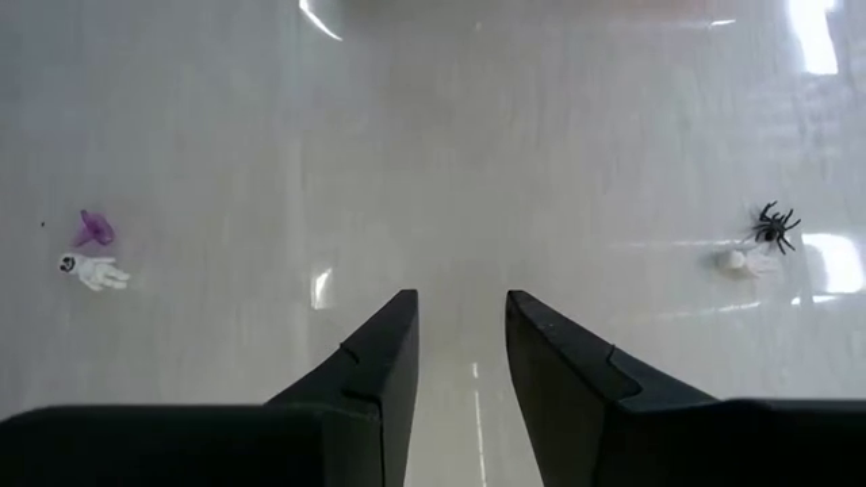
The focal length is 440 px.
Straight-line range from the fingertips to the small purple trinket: 24.7 cm.
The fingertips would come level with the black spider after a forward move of 18.0 cm.
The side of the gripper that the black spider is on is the right.
